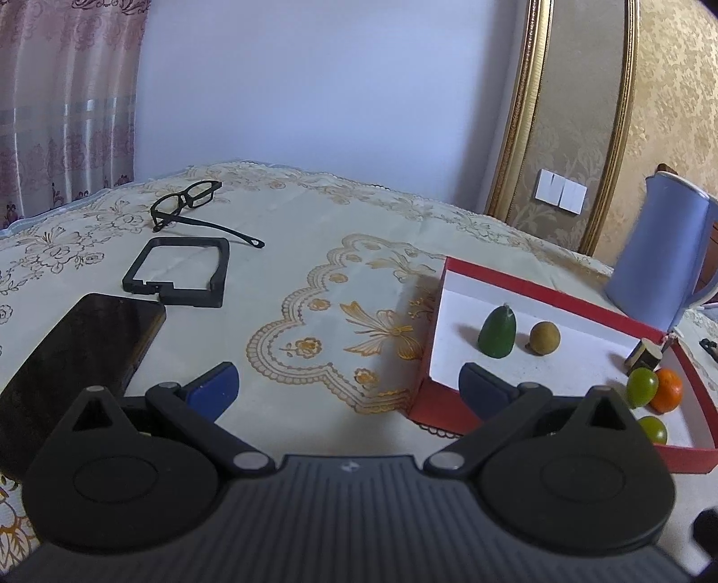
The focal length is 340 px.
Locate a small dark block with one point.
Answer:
(645, 354)

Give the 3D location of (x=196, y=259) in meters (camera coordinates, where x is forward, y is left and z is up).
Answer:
(0.298, 0.148, 0.024)

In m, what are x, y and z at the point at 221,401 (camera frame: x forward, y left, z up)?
(0.114, 0.048, -0.044)

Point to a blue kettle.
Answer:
[660,251]

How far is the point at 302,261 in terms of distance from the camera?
0.332m

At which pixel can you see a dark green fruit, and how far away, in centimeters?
(497, 332), 23.7 centimeters

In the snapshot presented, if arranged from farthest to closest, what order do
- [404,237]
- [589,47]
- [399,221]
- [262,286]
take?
[589,47] > [399,221] > [404,237] > [262,286]

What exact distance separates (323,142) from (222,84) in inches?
15.32

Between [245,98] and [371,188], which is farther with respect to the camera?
[245,98]

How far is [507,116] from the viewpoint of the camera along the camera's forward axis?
0.760m

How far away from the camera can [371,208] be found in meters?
0.534

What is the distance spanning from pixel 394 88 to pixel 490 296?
76.6 cm

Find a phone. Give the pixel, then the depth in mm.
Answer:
(76, 368), 144 mm

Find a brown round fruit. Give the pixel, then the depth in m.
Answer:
(544,339), 0.242 m

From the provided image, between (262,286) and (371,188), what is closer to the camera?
(262,286)

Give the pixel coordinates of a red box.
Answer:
[528, 289]

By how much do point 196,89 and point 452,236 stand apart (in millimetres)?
934

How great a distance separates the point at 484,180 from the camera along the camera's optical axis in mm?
896

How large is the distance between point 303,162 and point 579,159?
829mm

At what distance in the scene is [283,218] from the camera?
0.434 metres

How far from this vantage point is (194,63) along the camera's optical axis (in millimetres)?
823

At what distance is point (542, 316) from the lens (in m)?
0.305

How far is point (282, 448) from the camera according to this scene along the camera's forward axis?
0.494 feet
